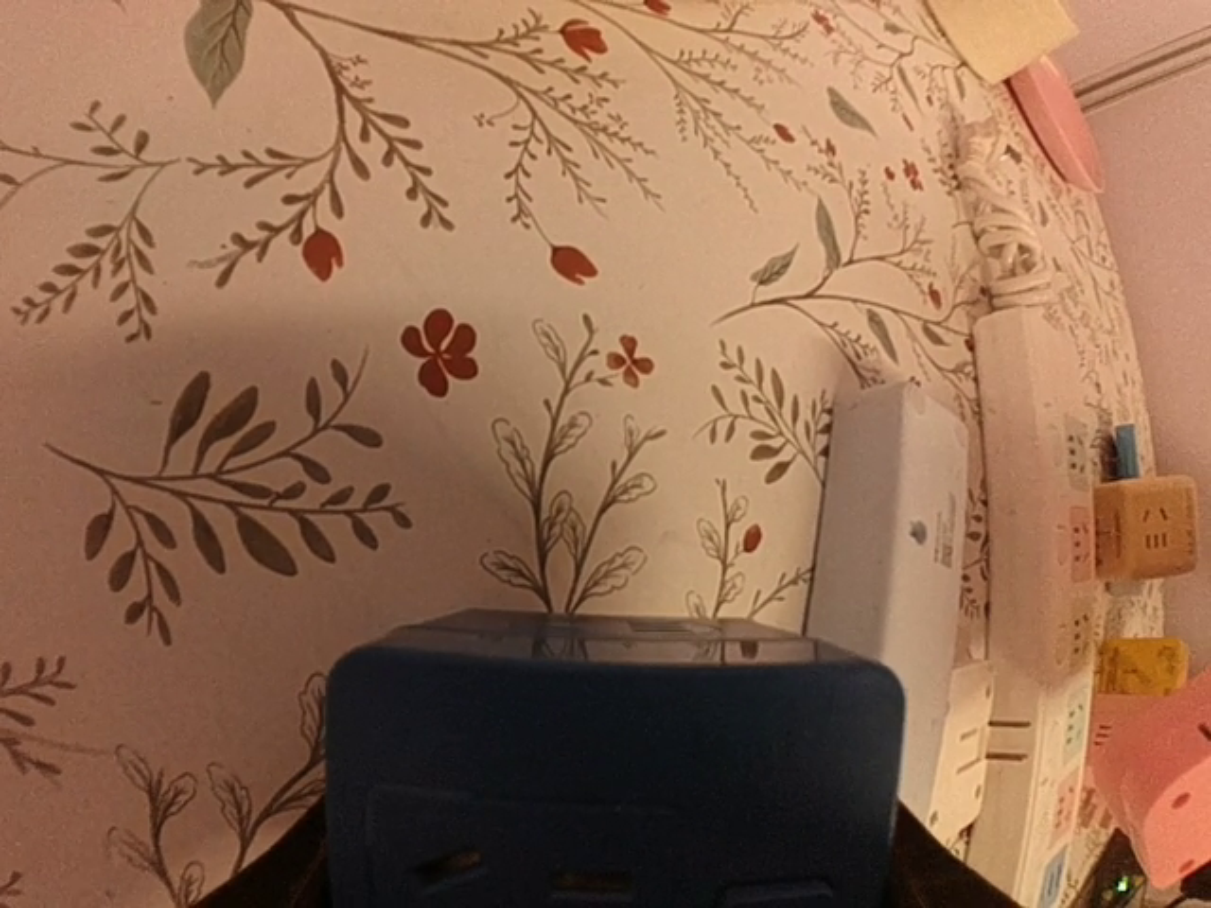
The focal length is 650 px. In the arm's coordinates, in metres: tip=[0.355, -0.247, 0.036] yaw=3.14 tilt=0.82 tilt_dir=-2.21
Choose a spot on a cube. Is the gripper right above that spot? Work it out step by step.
Cube: at (1147, 528)
Going straight down, the gripper lands at: (513, 727)
Error right in the image ≈ 0.342 m
Error up in the image ≈ 0.036 m
Image right, in the arm's axes = (cos(yaw), sin(yaw)) = (cos(3.14), sin(3.14)) = (-1.000, 0.002)
Image up, in the arm's axes = (-sin(yaw), cos(yaw)) = (-0.002, -1.000)
Move = error right * image right + error up * image up = 0.342 * (-1.000, 0.002) + 0.036 * (-0.002, -1.000) = (-0.342, -0.035) m
Goal = tip + move = (0.355, -0.247) + (-0.342, -0.035) = (0.013, -0.282) m
Distance to move = sqrt((-0.342)^2 + (-0.035)^2) = 0.344 m
Lined up (within 0.02 m)? 0.344 >= 0.02, so no
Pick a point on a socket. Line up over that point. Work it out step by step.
Socket: at (1022, 436)
Going straight down, the gripper lands at: (513, 727)
Error right in the image ≈ 0.211 m
Error up in the image ≈ 0.078 m
Image right, in the arm's axes = (cos(yaw), sin(yaw)) = (cos(3.14), sin(3.14)) = (-1.000, 0.002)
Image up, in the arm's axes = (-sin(yaw), cos(yaw)) = (-0.002, -1.000)
Move = error right * image right + error up * image up = 0.211 * (-1.000, 0.002) + 0.078 * (-0.002, -1.000) = (-0.211, -0.078) m
Goal = tip + move = (0.355, -0.247) + (-0.211, -0.078) = (0.144, -0.325) m
Distance to move = sqrt((-0.211)^2 + (-0.078)^2) = 0.225 m
Already lined up (within 0.02 m)? 0.225 >= 0.02, so no
